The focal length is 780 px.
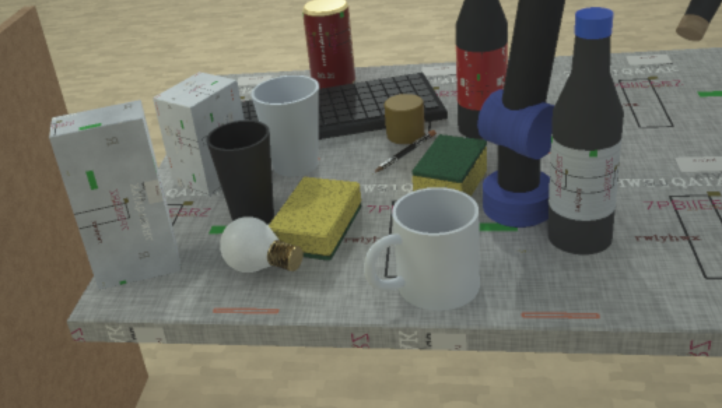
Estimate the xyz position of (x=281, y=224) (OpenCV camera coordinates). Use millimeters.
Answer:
(-82, 21, 805)

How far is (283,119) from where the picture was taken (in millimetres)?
891

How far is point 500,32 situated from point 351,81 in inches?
11.32

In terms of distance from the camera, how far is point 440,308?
0.724 meters

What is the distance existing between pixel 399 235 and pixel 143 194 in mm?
251

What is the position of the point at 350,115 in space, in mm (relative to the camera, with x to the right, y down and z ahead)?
(-14, -118, 1037)

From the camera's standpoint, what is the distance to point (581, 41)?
0.680 metres

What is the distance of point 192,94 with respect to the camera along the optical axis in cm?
88.4

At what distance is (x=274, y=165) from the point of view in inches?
37.31

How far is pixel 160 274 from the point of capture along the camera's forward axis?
79.8cm

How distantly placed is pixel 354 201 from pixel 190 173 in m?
0.209

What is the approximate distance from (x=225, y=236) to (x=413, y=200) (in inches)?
7.37

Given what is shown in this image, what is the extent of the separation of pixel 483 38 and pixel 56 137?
0.488 metres

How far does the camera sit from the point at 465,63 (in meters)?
0.936

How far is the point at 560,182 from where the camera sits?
0.748 m

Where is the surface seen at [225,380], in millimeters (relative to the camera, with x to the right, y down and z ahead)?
(-282, 368, 1631)

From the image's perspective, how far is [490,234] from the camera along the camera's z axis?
817mm
